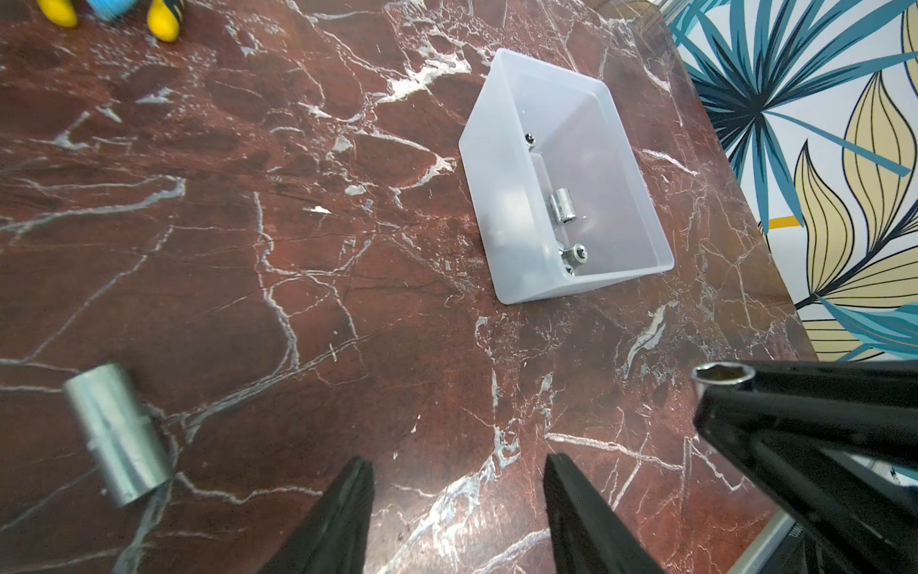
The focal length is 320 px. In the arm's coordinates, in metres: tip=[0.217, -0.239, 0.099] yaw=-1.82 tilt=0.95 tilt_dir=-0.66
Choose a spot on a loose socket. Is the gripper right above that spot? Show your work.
Loose socket: at (117, 435)
Where the gripper would land: (376, 447)
Offset right in the picture: about -0.099 m
Offset up in the picture: about 0.009 m
Picture right, in the arm's axes = (cos(yaw), sin(yaw)) = (cos(-1.82), sin(-1.82)) = (-0.247, -0.969)
Picture up, in the arm's axes = (-sin(yaw), cos(yaw)) = (0.969, -0.247)
Move = offset right * picture right + offset up * picture up = -0.099 * (-0.247, -0.969) + 0.009 * (0.969, -0.247) = (0.033, 0.094) m
Target = tip + move = (0.217, -0.239) + (0.033, 0.094) = (0.250, -0.145) m
Length of the move = sqrt(0.033^2 + 0.094^2) = 0.100 m
Lined up (within 0.02 m)? 0.100 >= 0.02, so no
